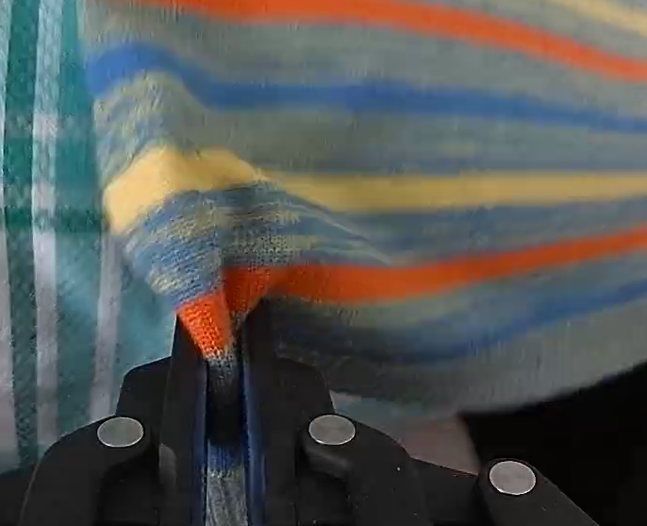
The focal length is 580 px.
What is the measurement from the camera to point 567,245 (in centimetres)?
19.3

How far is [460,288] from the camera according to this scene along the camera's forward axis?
0.535 feet

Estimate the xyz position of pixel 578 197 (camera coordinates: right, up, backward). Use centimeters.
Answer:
(9.2, 2.0, -19.3)

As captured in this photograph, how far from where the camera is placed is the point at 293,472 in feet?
0.25

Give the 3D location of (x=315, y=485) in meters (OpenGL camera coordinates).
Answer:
(0.000, -0.030, -0.074)

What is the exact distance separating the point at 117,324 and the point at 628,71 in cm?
22.5

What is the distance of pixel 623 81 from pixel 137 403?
22.7 centimetres

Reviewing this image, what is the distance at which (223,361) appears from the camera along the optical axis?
9.8cm

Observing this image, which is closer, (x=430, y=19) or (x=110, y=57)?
(x=110, y=57)

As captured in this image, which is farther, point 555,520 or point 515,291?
point 515,291

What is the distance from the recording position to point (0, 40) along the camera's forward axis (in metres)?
0.11

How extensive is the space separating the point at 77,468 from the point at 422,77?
13.5cm

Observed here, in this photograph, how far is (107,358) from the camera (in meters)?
0.13

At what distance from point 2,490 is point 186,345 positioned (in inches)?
1.60

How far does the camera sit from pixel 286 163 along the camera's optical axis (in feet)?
0.45

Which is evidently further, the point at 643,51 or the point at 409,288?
the point at 643,51

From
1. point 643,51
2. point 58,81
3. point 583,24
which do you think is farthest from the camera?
point 643,51

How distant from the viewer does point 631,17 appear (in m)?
0.23

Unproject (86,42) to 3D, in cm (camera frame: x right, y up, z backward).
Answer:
(-5.1, 4.8, -11.4)

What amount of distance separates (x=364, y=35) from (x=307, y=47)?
1.9cm

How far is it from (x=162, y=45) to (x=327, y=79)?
4.4 cm

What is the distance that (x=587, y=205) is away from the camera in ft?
0.65

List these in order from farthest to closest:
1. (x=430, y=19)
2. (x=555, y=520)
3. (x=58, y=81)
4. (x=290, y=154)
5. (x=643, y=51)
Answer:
1. (x=643, y=51)
2. (x=430, y=19)
3. (x=290, y=154)
4. (x=58, y=81)
5. (x=555, y=520)
